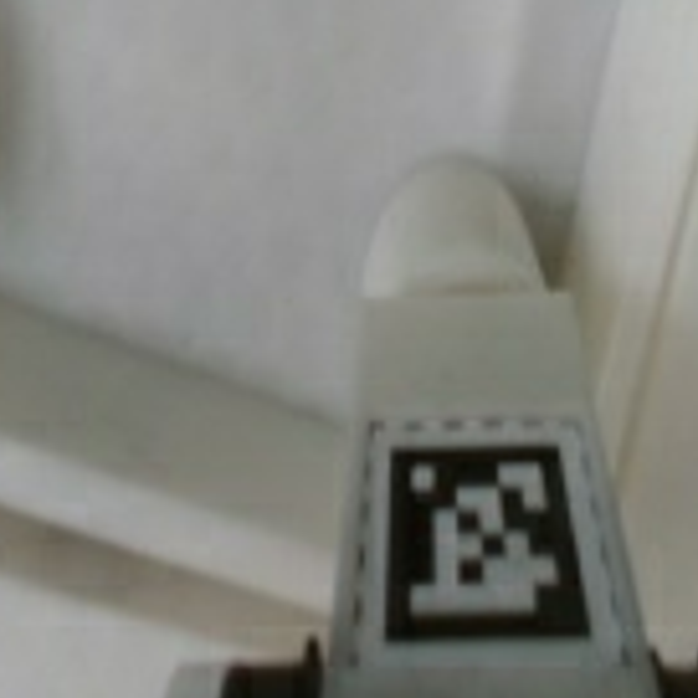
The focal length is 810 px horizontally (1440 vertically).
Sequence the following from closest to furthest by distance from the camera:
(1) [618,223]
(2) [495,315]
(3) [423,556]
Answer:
(3) [423,556] → (2) [495,315] → (1) [618,223]

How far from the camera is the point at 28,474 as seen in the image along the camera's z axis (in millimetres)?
130

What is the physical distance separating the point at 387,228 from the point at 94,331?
0.053m

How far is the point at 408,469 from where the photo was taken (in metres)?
0.084

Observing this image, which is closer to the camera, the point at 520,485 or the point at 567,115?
the point at 520,485

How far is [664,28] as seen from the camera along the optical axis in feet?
0.385

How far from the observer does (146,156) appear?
14.2 centimetres

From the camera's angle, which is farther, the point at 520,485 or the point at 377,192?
the point at 377,192

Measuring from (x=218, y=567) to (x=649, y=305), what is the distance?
0.238 ft

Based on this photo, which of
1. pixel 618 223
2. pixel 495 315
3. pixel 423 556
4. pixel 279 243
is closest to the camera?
pixel 423 556

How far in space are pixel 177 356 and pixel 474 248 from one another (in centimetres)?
5.7

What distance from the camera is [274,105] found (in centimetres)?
14.0

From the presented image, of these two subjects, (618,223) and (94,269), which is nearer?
(618,223)

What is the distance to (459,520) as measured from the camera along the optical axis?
7.9 centimetres

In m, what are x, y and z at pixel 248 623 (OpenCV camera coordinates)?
(-0.016, 0.026, 0.138)

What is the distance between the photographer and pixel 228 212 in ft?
0.474

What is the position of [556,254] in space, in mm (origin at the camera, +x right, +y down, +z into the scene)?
(38, -10, 147)

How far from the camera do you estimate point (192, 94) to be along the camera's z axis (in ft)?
0.458

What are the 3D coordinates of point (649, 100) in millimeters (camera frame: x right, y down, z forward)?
(46, -21, 120)

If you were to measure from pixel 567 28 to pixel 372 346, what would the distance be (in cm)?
6.2

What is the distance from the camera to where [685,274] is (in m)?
0.122

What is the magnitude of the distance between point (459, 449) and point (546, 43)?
67mm

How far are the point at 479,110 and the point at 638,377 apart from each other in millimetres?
38
